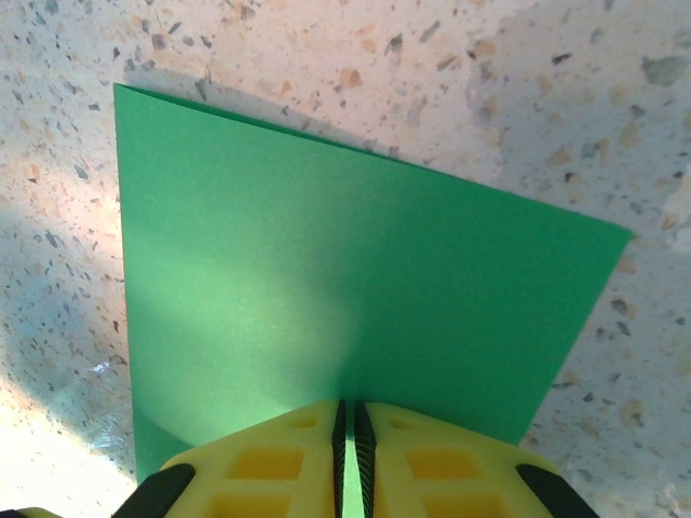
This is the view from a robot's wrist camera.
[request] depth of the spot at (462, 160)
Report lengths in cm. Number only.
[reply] 6.6
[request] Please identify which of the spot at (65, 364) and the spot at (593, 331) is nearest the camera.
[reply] spot at (593, 331)
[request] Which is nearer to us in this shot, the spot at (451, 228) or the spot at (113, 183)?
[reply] spot at (451, 228)
